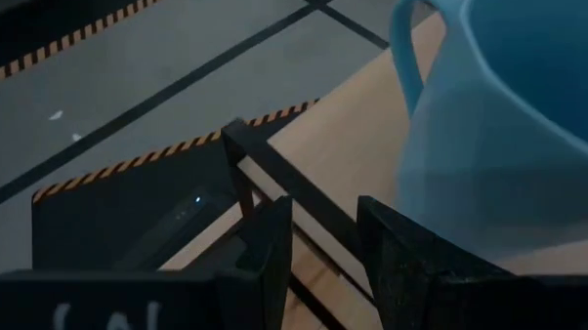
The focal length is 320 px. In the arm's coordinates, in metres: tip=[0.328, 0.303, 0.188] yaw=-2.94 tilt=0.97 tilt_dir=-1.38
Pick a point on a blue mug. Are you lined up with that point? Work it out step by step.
Blue mug: at (515, 126)
Going straight down, the gripper lands at: (326, 230)
Error right in the image: about 0.042 m
Error up in the image: about 0.003 m
Image right, in the arm's axes = (cos(yaw), sin(yaw)) = (cos(-2.94), sin(-2.94)) = (-0.980, -0.200)
Image up, in the arm's axes = (-sin(yaw), cos(yaw)) = (0.200, -0.980)
Move = error right * image right + error up * image up = 0.042 * (-0.980, -0.200) + 0.003 * (0.200, -0.980) = (-0.041, -0.011) m
Target = tip + move = (0.328, 0.303) + (-0.041, -0.011) = (0.287, 0.292) m
Distance to move = sqrt((-0.041)^2 + (-0.011)^2) = 0.042 m
Lined up (within 0.02 m)? 0.042 >= 0.02, so no
